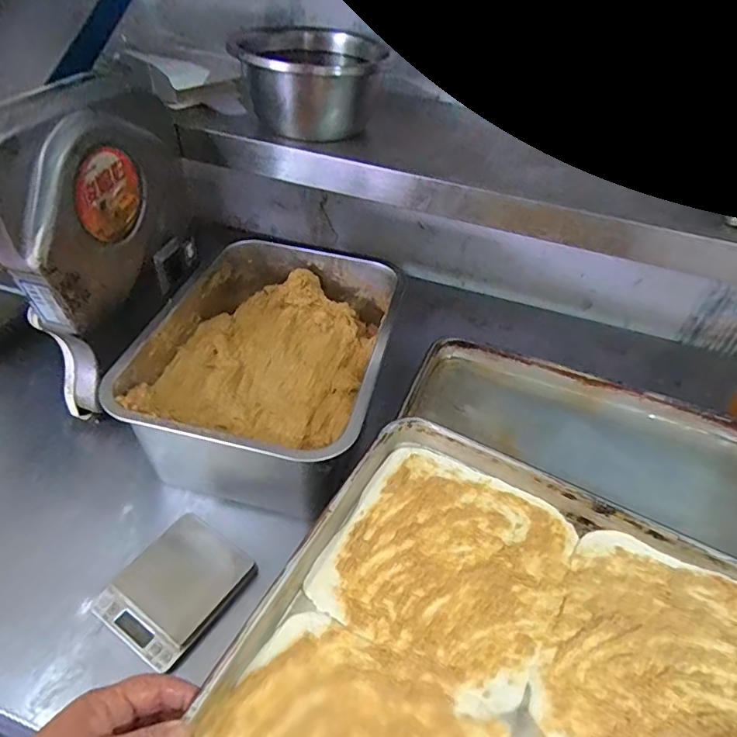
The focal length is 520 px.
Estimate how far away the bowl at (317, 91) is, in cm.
66.8
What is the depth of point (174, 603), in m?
0.51
